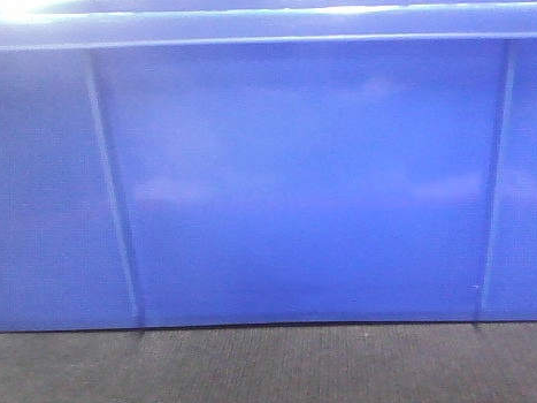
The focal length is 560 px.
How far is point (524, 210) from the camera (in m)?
0.300
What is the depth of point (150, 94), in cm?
27.3
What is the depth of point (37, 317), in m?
0.325
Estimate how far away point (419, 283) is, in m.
0.315
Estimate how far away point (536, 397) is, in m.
0.270
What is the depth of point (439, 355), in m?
0.304
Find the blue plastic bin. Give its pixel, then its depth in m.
(199, 158), 0.283 m
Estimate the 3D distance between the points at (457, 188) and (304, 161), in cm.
8.0
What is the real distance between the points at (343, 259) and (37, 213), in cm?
16.5
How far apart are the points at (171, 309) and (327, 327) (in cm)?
9.0
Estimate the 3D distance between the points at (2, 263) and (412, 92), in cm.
24.0
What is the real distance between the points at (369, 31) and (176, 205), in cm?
13.2
